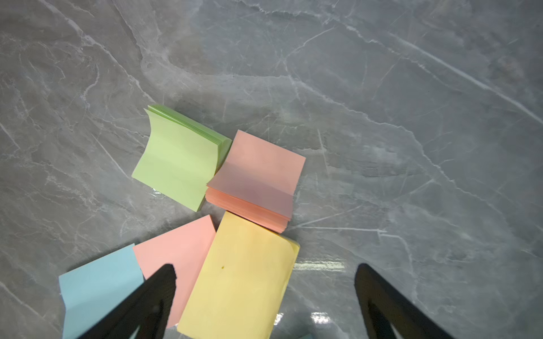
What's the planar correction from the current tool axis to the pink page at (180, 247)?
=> 84 mm left, 61 mm down
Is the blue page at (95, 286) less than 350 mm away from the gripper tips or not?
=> Yes
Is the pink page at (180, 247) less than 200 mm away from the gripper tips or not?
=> Yes
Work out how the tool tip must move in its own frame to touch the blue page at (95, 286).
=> 165 mm left, 91 mm down, 51 mm forward
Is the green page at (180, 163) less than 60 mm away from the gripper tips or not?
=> No
